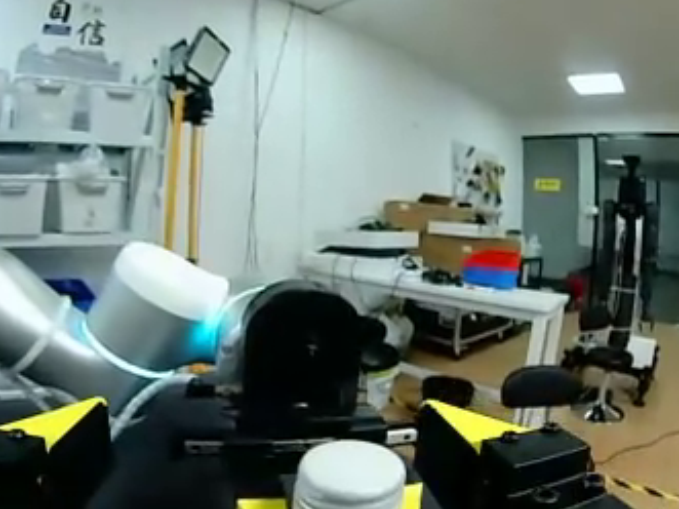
<question>closest to cam between the surface at (46, 115) and the surface at (386, 267)?
(A) the surface at (386, 267) (B) the surface at (46, 115)</question>
<answer>(B) the surface at (46, 115)</answer>
<question>closest to cam between the surface at (618, 286) and the surface at (403, 79)?
(A) the surface at (403, 79) (B) the surface at (618, 286)</question>
<answer>(B) the surface at (618, 286)</answer>
<question>closest to cam between the surface at (310, 175) and the surface at (212, 193)?
(A) the surface at (310, 175) (B) the surface at (212, 193)</question>
<answer>(B) the surface at (212, 193)</answer>
<question>What depth would a depth sensor at the camera report for the surface at (187, 13)?
(A) 2.08 m (B) 3.38 m</question>
<answer>(A) 2.08 m</answer>
